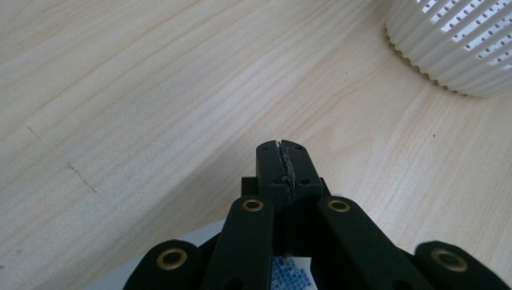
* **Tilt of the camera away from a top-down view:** 21 deg
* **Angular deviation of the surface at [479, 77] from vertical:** 5 deg
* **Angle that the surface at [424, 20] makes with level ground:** 87 deg
